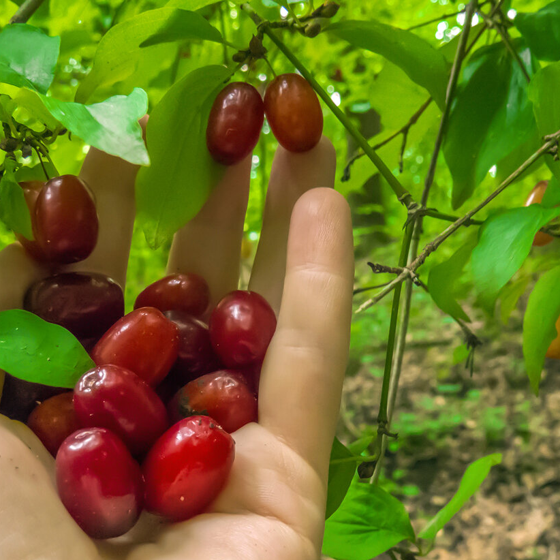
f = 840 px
Can you tell how far the glossy red fruit at x=99, y=482 is from the camera? Roughly is fine. -> 16 cm
